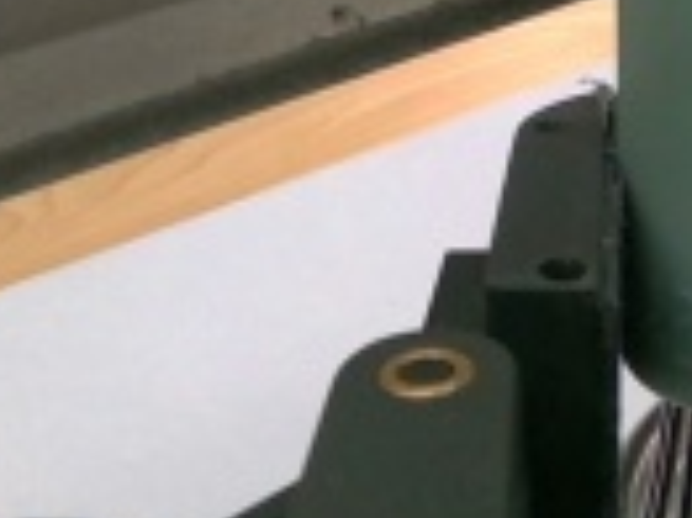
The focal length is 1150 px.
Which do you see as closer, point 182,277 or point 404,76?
point 182,277

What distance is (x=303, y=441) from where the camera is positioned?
16.23 inches

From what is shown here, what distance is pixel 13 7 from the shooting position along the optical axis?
1.866 m

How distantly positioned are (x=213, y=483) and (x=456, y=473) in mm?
351

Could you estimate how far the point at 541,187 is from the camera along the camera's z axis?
0.296ft

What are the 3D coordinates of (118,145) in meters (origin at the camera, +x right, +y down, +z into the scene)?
(-0.283, -0.153, 1.595)

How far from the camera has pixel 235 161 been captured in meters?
0.545

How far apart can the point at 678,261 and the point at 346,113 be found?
1.566 ft

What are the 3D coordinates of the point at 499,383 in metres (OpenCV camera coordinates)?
(0.010, 0.008, 0.072)

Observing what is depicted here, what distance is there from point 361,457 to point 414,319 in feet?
1.242

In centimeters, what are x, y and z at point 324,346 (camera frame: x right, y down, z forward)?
(-0.5, 3.1, 44.1)

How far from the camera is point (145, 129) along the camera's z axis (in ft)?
5.283

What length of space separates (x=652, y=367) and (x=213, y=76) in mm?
1616

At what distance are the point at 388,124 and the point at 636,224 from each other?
18.14 inches

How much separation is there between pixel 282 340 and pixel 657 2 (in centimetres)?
37.2

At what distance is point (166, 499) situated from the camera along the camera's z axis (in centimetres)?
40.5

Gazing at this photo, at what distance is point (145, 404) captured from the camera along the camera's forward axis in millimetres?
435

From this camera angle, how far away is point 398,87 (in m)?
0.573

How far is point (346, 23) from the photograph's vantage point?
1.738 m
